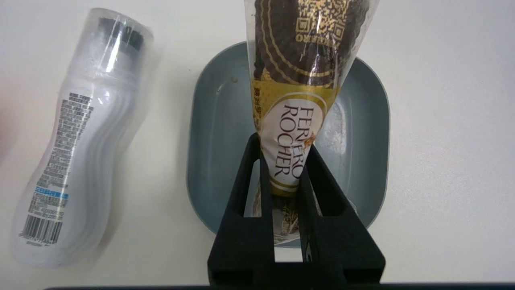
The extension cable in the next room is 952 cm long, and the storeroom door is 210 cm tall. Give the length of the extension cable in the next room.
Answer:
The extension cable in the next room is 952 cm long.
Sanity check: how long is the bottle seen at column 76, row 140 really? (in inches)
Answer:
6.1 inches.
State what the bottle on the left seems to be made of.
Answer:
The bottle seems to be made of translucent plastic.
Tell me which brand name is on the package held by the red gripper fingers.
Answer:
Ferrero Rocher, but the fingers are black.
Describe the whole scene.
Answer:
A black gripper is holding a cone-shaped Ferrero Rocher package over a grey-blue tray with rounded corners. A pale bottle with a printed label and barcode lies to the left on a whitish surface.
